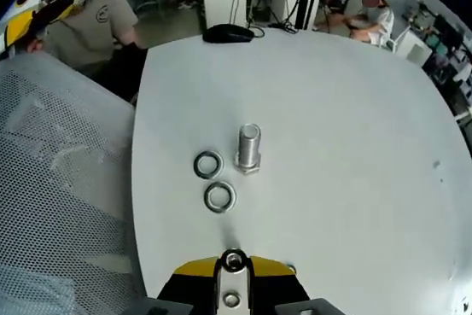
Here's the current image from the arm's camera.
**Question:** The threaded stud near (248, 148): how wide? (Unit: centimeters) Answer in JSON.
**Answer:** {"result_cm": 1.9}

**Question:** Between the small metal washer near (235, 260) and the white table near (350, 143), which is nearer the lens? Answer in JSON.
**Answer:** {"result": "small metal washer"}

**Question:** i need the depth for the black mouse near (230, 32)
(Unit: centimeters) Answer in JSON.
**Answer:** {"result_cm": 28.7}

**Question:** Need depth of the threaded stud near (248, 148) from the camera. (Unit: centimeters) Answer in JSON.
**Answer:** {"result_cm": 16.5}

